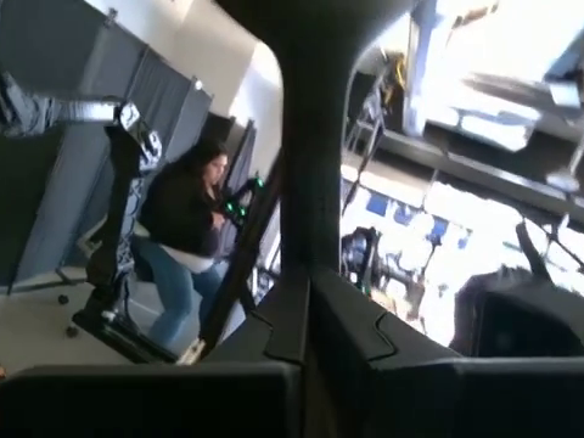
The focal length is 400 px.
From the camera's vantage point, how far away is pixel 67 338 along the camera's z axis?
2.119 metres

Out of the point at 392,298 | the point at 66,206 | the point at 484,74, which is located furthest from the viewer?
the point at 484,74

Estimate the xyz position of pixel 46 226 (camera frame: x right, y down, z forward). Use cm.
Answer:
(-150.8, 4.9, 236.1)

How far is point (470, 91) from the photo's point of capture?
3235 millimetres

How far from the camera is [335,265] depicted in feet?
0.352

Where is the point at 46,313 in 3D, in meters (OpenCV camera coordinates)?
(-1.448, 0.557, 2.267)

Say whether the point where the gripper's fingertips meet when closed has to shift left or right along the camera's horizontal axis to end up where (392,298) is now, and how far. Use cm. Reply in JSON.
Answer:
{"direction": "right", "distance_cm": 54.1}

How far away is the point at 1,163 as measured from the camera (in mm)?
1921

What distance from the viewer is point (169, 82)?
9.441 feet

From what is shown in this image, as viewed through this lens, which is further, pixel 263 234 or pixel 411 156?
pixel 411 156

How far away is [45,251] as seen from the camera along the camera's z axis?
244.1cm

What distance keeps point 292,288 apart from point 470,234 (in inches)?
170.13

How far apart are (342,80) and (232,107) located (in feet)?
12.109

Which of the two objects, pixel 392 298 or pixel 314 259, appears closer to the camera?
pixel 314 259

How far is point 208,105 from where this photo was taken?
3.452 meters

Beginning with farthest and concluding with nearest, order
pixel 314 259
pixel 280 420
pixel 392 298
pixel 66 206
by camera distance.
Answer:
pixel 66 206 → pixel 392 298 → pixel 314 259 → pixel 280 420

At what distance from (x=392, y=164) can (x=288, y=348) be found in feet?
14.487

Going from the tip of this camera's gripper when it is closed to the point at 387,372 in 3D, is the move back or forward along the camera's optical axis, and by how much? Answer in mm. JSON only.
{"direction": "back", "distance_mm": 53}

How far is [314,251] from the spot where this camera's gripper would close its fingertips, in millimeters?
10

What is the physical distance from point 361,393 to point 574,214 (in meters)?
4.658

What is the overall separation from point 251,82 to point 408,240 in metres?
2.194

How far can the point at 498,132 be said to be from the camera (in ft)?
11.612

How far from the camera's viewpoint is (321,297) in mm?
87

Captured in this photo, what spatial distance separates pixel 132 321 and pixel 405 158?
390.1 centimetres

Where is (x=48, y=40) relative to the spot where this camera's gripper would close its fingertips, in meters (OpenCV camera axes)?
(-1.224, -0.907, 1.794)

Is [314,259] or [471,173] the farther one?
[471,173]

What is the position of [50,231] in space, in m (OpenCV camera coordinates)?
(-1.519, 0.080, 2.416)
